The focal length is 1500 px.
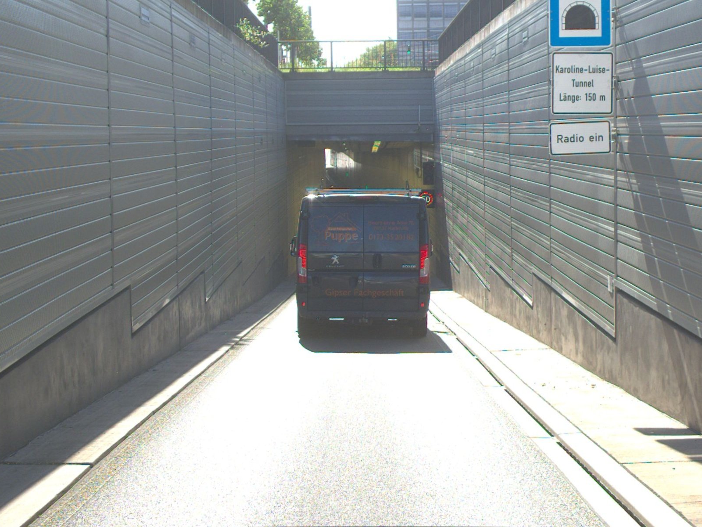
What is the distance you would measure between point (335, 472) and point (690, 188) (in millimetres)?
3718

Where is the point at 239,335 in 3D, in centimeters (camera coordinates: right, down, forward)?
(-166, 107, 2243)

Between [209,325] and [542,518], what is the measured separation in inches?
550

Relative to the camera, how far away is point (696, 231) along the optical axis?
1151 centimetres

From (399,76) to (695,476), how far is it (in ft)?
133

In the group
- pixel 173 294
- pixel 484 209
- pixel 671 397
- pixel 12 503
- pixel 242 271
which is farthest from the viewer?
pixel 484 209

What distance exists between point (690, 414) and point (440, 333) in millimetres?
11906

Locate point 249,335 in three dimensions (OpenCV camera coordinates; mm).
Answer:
(-1514, 1072, 22461)

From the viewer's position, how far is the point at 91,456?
10280 mm

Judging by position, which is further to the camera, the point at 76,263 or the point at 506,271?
the point at 506,271

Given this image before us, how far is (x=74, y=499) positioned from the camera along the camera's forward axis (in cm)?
878

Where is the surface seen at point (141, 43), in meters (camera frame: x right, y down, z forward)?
(-2.17, -2.26, 15.60)

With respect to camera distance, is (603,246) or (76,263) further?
(603,246)

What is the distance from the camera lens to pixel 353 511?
8510mm

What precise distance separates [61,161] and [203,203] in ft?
31.4

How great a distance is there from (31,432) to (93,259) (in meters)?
2.78

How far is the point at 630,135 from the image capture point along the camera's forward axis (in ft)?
46.8

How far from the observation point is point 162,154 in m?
17.1

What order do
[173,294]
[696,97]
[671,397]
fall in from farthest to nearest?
[173,294] → [671,397] → [696,97]

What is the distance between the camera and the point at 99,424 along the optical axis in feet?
39.3

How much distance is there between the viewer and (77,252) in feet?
40.0

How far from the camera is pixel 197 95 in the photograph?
67.8ft
